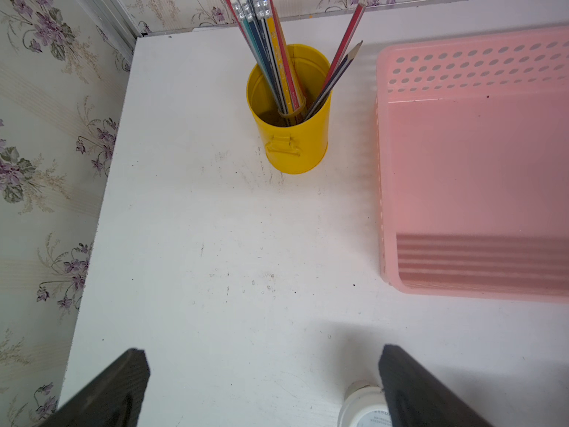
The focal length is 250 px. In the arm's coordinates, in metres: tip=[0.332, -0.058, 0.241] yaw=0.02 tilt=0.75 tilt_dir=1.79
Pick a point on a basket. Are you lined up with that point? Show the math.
Basket: pixel (489, 268)
Going straight down, the gripper lands at: (297, 310)
Gap right in the image ≈ 0.219 m
Gap up in the image ≈ 0.045 m
Image right, in the arm's axes = (cos(yaw), sin(yaw)) = (cos(0.02), sin(0.02)) = (1.000, 0.020)
Image up, in the arm's axes = (-sin(yaw), cos(yaw)) = (-0.020, 1.000)
Move = gap right * image right + gap up * image up = 0.219 * (1.000, 0.020) + 0.045 * (-0.020, 1.000) = (0.218, 0.049) m
Target = tip + move = (0.332, -0.058) + (0.218, 0.049) = (0.550, -0.009) m
Length of the move = sqrt(0.218^2 + 0.049^2) = 0.223 m
Lined up (within 0.02 m)? 0.223 >= 0.02, so no
